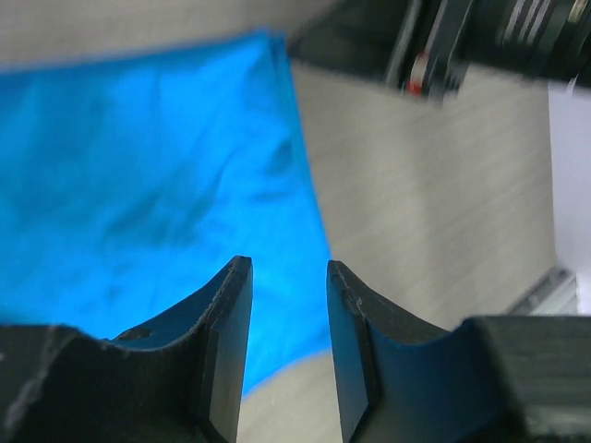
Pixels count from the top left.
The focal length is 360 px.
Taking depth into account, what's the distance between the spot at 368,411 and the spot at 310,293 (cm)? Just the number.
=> 22.3
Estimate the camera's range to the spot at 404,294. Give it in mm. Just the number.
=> 358
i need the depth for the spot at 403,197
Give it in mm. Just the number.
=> 341
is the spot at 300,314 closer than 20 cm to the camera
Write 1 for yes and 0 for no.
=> 0
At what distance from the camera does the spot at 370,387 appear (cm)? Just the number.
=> 6.8
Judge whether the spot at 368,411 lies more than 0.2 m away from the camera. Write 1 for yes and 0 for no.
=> 0
